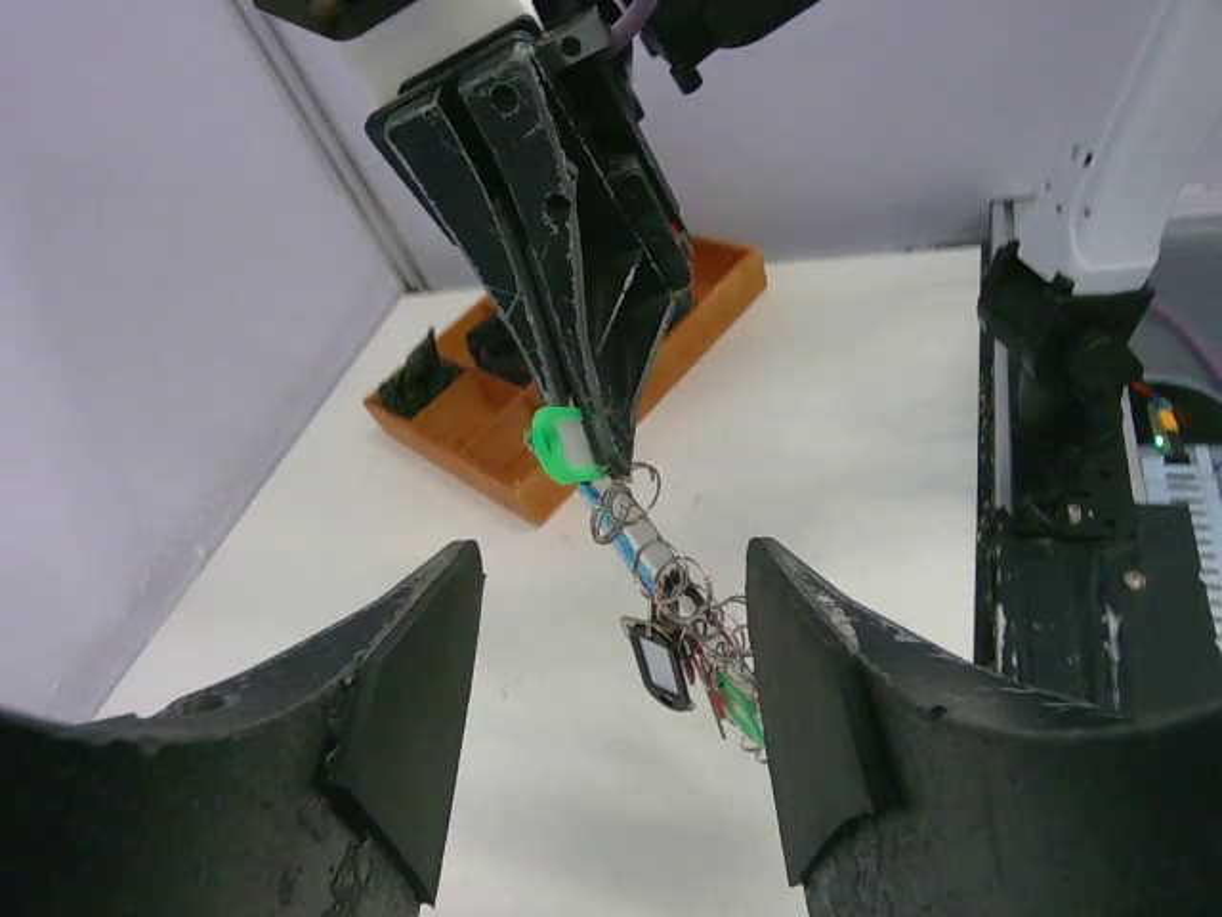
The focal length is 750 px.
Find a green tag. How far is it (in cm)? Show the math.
Pixel: (558, 430)
Edges: (547, 408), (577, 482)
Apparent span = √((577 − 547)² + (482 − 408)²) = 80 px
Actual span ≈ 2.4 cm
Depth = focal length × actual span / apparent span = 750 × 2.4 / 80 = 22.5 cm
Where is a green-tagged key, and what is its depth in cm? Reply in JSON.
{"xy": [736, 696], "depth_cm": 28.0}
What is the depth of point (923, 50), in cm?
65.2
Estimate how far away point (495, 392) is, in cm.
73.7
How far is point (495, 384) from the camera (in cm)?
72.3
